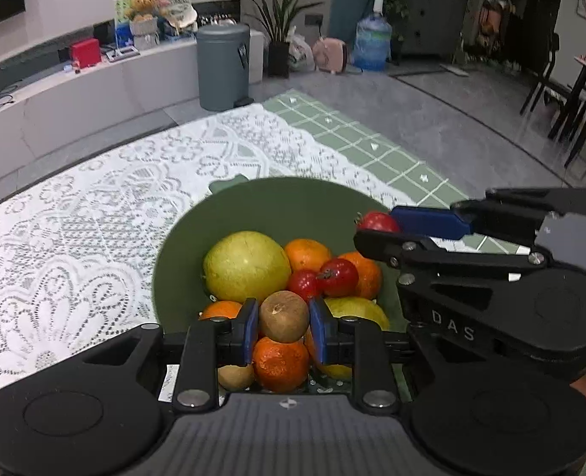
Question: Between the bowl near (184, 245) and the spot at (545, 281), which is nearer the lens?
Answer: The spot at (545, 281).

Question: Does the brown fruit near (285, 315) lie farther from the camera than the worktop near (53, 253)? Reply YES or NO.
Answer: NO.

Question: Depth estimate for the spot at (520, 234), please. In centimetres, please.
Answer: Approx. 13.4 cm.

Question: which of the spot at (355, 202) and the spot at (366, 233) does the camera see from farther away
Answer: The spot at (355, 202).

